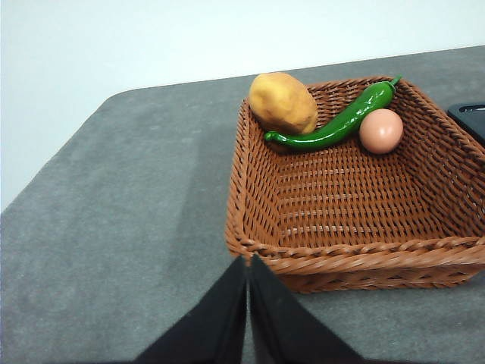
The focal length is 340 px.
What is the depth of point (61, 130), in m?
0.759
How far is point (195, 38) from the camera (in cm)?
66.5
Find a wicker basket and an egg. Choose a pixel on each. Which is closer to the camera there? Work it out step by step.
Wicker basket: at (341, 216), depth ~ 29.8 cm
Egg: at (381, 129), depth ~ 34.7 cm
Depths: 29.8 < 34.7
Closer: wicker basket
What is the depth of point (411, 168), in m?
0.333
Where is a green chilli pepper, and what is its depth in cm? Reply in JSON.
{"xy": [376, 96], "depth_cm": 38.4}
